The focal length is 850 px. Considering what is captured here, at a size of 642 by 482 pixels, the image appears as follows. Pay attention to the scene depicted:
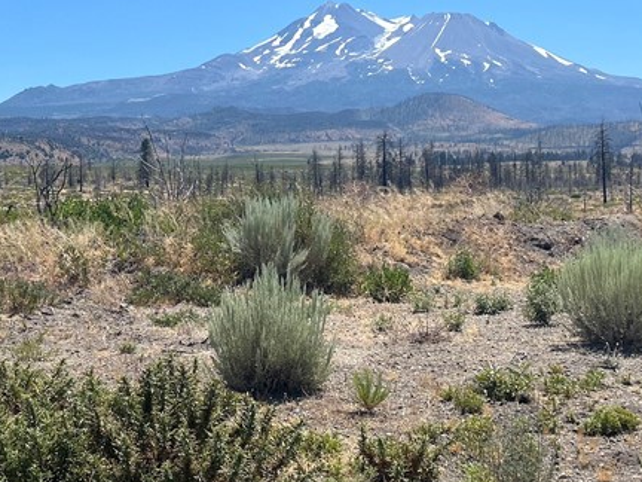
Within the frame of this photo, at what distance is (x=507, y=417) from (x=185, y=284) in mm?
6330

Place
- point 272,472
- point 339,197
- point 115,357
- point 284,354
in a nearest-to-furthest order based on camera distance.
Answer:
point 272,472, point 284,354, point 115,357, point 339,197

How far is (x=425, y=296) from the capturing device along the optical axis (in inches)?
469

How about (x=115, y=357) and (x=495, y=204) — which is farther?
(x=495, y=204)

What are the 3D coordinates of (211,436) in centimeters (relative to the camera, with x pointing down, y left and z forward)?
(107, 61, 468)

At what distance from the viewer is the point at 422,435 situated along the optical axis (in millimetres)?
5390

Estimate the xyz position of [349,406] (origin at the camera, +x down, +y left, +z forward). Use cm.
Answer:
(129, -21, 674)

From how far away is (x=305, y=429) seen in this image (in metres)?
6.08

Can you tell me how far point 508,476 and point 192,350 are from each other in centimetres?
468

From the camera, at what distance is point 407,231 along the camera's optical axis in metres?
17.0

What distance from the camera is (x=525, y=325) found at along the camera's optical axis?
399 inches

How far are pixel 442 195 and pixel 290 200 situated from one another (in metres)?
12.4

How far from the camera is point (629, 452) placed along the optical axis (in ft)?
18.4

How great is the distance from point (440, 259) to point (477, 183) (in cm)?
1306

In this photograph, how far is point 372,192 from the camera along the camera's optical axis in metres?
22.7

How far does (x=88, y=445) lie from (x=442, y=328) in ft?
18.6

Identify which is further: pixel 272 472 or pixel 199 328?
pixel 199 328

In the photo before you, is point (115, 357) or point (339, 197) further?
point (339, 197)

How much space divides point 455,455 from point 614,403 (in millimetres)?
1796

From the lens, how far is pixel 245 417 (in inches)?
197

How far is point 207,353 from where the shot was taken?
8567mm

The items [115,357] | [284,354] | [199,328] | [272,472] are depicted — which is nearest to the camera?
[272,472]

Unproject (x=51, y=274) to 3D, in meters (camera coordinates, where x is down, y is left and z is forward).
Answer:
(0.49, 3.98, 12.20)
